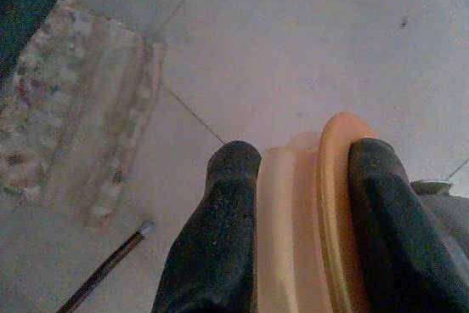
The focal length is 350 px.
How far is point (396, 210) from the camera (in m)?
0.064
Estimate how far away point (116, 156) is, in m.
0.654
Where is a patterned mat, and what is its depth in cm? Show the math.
Pixel: (67, 110)
Opposite edges: (39, 205), (106, 17)
Span in the image = √((106 − 39)² + (205 − 17)²) = 200 px
Real span ≈ 38.8 cm
Depth = focal length × real span / span in the image = 350 × 38.8 / 200 = 67.9 cm
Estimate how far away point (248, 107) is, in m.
0.642
